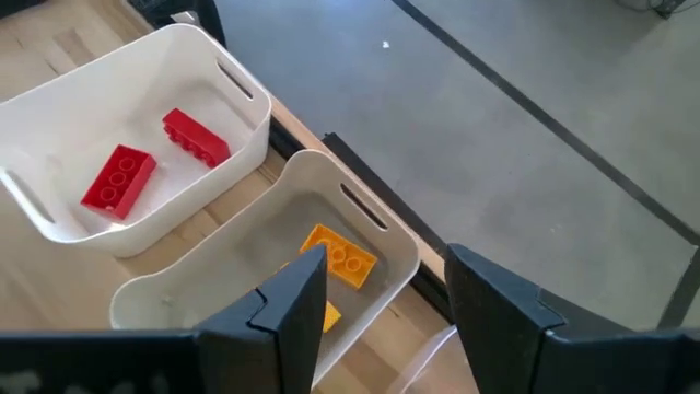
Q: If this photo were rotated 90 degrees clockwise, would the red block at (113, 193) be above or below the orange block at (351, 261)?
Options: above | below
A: above
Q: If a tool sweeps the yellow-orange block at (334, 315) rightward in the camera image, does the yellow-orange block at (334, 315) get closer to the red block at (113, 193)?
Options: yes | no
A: no
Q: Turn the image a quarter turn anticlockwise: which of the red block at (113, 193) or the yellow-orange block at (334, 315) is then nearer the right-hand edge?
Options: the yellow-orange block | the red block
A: the yellow-orange block
